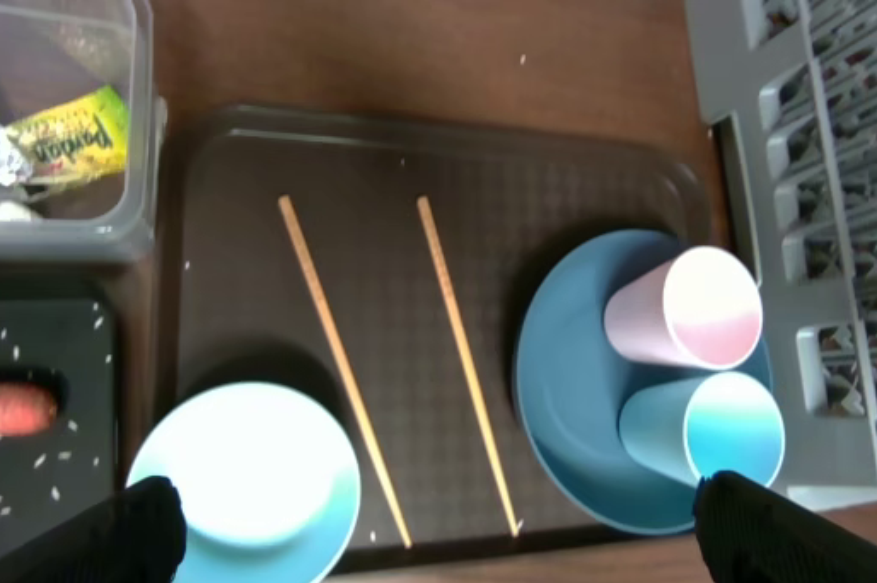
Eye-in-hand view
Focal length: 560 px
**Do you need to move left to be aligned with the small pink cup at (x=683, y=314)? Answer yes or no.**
No

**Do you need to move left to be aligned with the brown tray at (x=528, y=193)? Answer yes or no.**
No

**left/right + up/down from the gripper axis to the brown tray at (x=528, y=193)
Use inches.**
Aligning the claw with the brown tray at (x=528, y=193) in the end effector's frame takes 2.7 inches to the right and 1.3 inches down.

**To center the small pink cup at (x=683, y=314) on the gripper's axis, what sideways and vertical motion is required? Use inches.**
To line the gripper up with the small pink cup at (x=683, y=314) in its own frame, it should move 6.4 inches to the right and 3.6 inches down.

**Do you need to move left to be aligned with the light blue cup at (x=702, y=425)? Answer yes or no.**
No

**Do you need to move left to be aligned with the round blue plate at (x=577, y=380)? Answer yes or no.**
No

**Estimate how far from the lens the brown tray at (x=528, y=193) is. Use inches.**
It's 16.4 inches away.

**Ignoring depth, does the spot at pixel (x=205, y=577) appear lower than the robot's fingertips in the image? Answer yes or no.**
Yes.

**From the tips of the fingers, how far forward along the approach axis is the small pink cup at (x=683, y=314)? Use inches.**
10.0 inches.

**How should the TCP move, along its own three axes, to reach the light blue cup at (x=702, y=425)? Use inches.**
The hand-frame displacement from the fingertips to the light blue cup at (x=702, y=425) is 7.1 inches to the right, 6.4 inches down and 9.0 inches forward.

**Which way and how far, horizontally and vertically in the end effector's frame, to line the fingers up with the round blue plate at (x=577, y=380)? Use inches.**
Shift 4.0 inches to the right and 6.0 inches down.

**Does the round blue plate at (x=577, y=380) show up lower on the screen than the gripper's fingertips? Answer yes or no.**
No.

